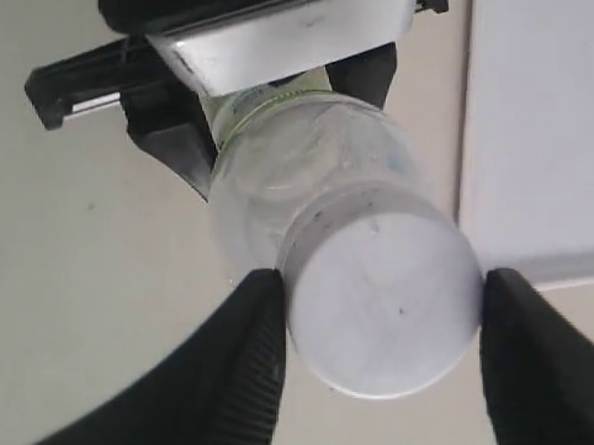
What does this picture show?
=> It shows a close-up of a clear container with a round white lid between two dark gripper fingers, above a beige surface.
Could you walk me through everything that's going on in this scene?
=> A clear, rounded container with a smooth white lid is seen at an angle, with dark gripper fingers on either side of the lid. Behind it are black and pale grey parts, at the top of the view. The background is a plain beige surface, with a flat white object along the right side.
How far must you still advance to be level with the point located at x=588, y=59?
=> 12.1 in
What lateral offset separates the point located at x=588, y=59 from the gripper's fingertips?
=> right by 5.7 in
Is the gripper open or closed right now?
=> It is at least partly open, with its two dark fingers apart on either side of the white lid.
